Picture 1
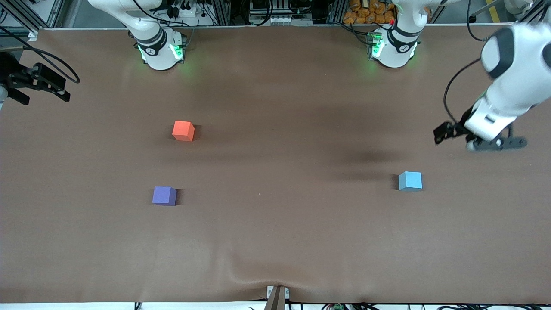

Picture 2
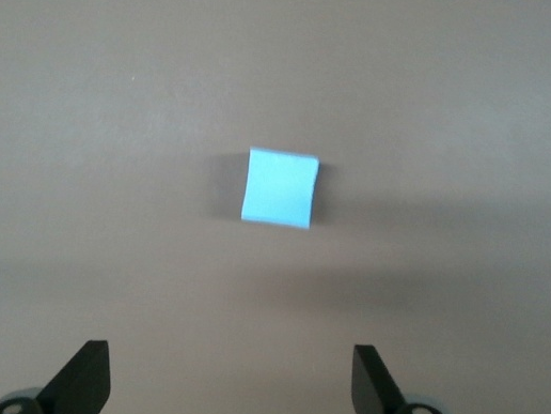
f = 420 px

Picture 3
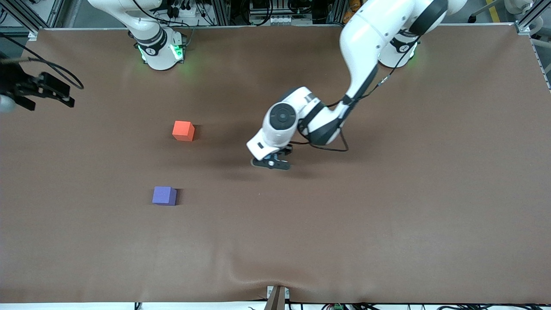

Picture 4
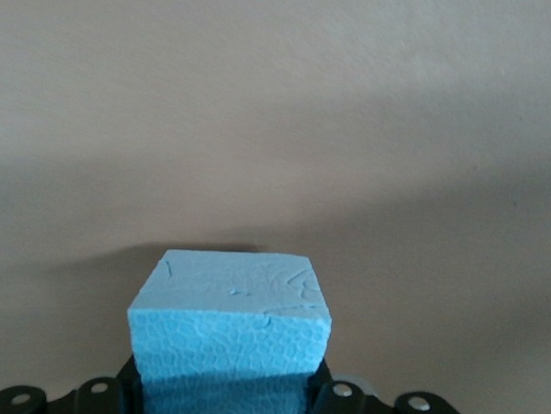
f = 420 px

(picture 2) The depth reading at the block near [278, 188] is 0.354 metres.
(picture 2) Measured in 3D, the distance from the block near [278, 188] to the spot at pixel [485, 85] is 0.230 metres.
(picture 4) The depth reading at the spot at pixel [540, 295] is 0.246 metres.
